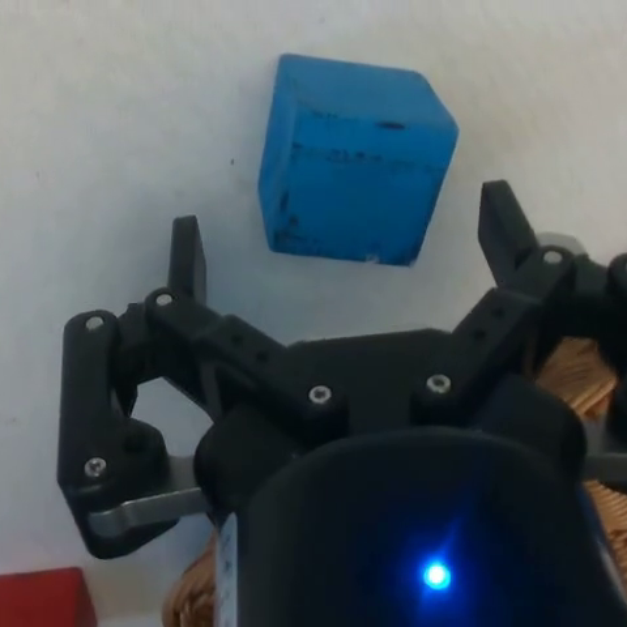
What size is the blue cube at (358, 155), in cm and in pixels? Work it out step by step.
Real size: about 6.5 cm
Edges: (345, 257), (370, 66)
Apparent size = sqrt((370 - 345)^2 + (257 - 66)^2) = 193 px
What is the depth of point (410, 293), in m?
0.329
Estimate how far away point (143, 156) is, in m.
0.286
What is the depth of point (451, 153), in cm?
23.8
